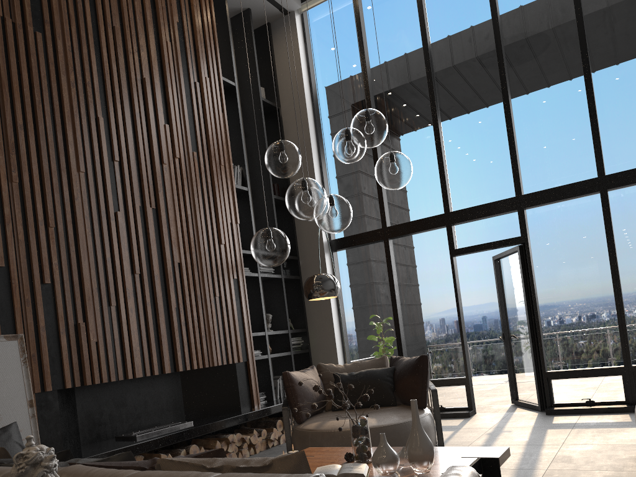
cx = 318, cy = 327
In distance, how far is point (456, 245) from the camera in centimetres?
677

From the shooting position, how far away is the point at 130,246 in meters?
5.02

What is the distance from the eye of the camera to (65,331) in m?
4.36

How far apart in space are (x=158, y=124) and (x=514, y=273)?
4.42 metres

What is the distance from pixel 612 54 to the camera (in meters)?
5.82

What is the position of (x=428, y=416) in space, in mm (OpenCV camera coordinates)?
(992, 805, 4891)

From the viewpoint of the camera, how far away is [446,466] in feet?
9.90

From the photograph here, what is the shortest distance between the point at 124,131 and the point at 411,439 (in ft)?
13.2

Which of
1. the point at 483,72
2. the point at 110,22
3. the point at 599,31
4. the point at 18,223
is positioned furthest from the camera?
the point at 483,72

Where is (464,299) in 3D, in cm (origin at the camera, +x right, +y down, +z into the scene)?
(652, -125, 2423)

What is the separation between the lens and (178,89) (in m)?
5.79

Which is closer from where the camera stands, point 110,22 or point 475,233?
point 110,22

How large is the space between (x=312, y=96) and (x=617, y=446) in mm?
5910

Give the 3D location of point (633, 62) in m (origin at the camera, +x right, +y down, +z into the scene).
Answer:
(3.33, -2.79, 5.73)

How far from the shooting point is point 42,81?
4.44 metres

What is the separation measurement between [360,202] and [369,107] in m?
1.24

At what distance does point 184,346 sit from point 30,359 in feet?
5.16

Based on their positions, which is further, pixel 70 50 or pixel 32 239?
pixel 70 50

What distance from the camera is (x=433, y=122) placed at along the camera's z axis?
677cm

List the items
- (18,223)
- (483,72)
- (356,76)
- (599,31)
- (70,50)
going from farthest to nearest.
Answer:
(356,76)
(483,72)
(599,31)
(70,50)
(18,223)

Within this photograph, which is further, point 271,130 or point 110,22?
point 271,130

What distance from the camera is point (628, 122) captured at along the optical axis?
18.9ft

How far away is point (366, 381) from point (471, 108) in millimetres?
3698
